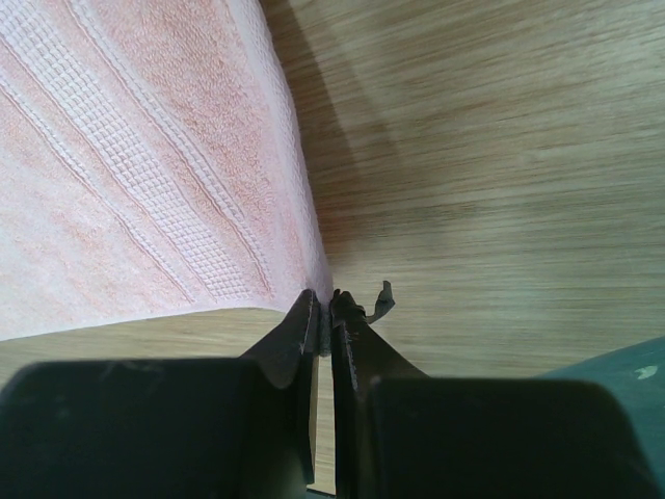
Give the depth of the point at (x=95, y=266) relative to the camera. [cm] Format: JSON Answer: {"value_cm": 22.4}
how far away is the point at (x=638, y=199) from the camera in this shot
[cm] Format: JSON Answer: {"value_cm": 11.6}
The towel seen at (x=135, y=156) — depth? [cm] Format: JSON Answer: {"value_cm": 16.4}
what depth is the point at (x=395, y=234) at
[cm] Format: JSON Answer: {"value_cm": 15.3}
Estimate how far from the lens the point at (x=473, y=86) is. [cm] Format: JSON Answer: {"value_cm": 11.1}
